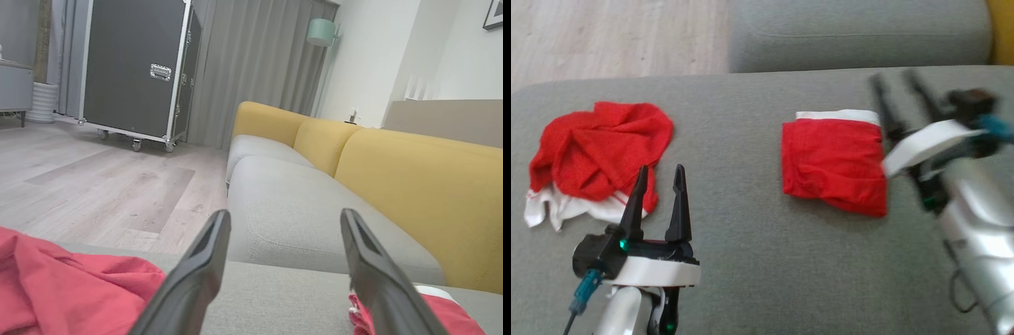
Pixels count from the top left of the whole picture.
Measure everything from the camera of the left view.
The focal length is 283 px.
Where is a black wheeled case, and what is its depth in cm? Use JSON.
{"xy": [136, 62], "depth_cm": 217.5}
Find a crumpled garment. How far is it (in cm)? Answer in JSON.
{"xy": [13, 304], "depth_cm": 18.6}
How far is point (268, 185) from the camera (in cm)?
100.6
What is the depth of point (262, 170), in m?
1.23
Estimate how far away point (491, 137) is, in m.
1.11
